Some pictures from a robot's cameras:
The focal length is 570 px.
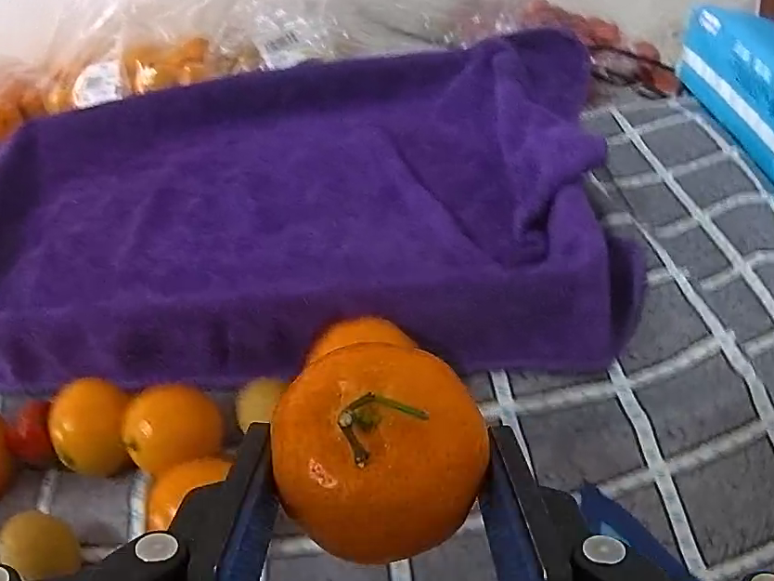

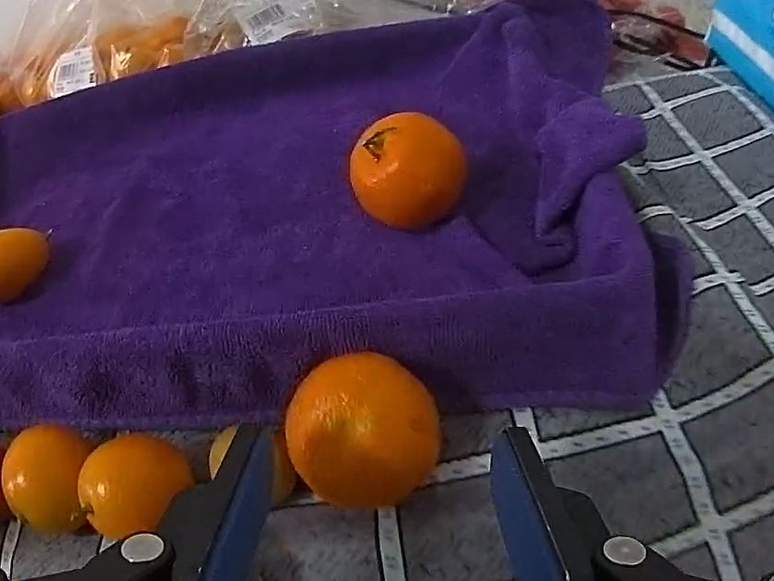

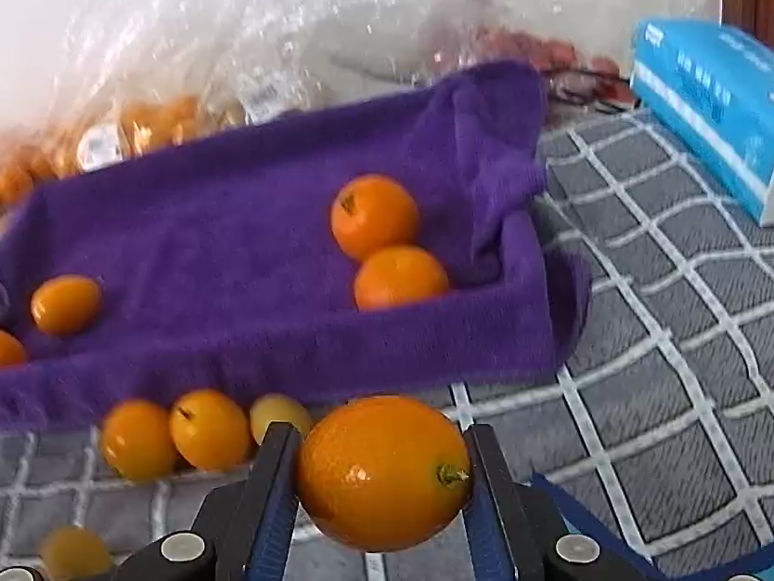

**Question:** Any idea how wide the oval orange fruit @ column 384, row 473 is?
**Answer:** about 0.032 metres

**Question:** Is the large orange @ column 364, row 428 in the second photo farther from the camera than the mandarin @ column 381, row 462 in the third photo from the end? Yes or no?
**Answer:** yes

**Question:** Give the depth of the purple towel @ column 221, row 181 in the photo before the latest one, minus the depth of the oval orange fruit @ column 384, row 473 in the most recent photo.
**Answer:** 0.159 metres

